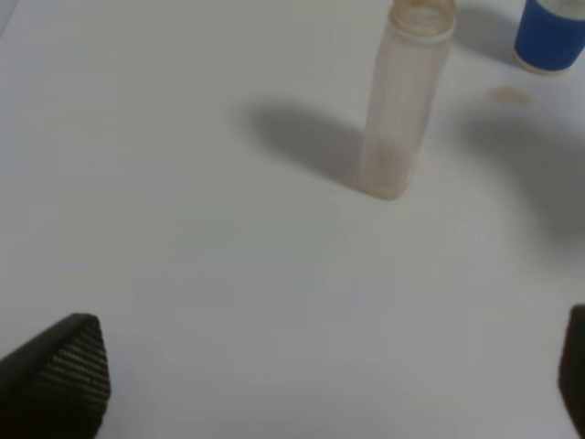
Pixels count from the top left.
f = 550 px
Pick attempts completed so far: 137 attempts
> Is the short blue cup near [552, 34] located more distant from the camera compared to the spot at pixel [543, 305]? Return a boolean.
true
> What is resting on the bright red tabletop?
The tabletop is white, not red; a translucent container and a blue object rest on it.
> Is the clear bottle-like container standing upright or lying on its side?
Standing upright
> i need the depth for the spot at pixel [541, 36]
0.519 metres
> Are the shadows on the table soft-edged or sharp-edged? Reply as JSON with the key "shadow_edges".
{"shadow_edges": "soft"}
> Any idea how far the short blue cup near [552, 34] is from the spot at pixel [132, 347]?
0.450 metres
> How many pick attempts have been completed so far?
So far, 137 pick attempts have been completed.
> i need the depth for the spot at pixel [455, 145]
0.488 metres
